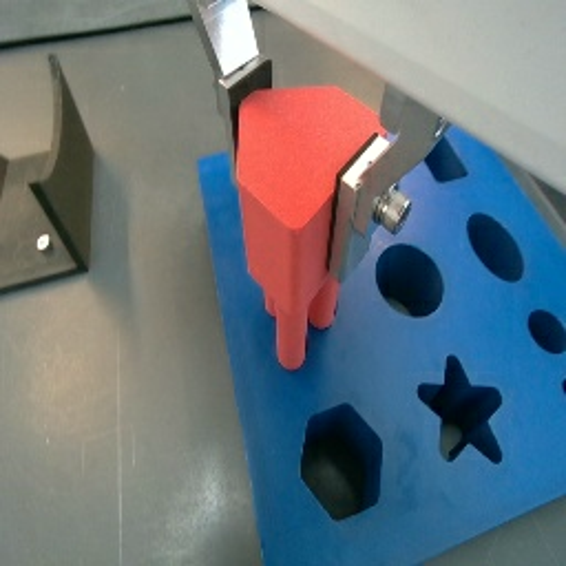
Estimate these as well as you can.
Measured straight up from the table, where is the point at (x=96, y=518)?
0.00 m

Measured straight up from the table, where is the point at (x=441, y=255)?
0.05 m

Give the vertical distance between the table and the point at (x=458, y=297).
0.05 m

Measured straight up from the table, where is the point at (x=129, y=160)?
0.00 m

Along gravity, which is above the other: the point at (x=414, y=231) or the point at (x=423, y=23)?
the point at (x=423, y=23)

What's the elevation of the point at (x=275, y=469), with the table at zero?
0.05 m

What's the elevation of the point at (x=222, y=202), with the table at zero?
0.05 m

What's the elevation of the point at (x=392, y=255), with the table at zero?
0.04 m

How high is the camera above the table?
0.23 m

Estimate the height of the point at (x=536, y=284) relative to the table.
0.05 m

